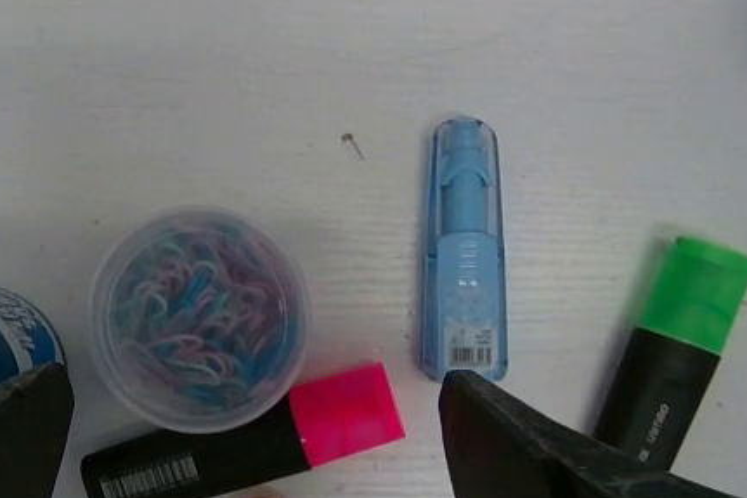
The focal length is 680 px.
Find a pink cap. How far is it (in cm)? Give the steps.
Location: (345, 412)
Edges: (298, 428), (392, 398)
Span in pixels = √((392 - 298)² + (428 - 398)²) = 99 px
Physical span ≈ 3.1 cm
Distance from the camera = focal length · physical span / span in pixels = 680 · 3.1 / 99 = 21.3 cm
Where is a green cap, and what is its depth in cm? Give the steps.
Location: (702, 278)
Edges: (679, 339), (717, 246)
Span in pixels = √((717 - 679)² + (339 - 246)²) = 100 px
Physical span ≈ 3.1 cm
Distance from the camera = focal length · physical span / span in pixels = 680 · 3.1 / 100 = 21.1 cm
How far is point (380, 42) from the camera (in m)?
0.22
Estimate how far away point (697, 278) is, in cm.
20.8
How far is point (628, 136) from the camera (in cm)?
22.2
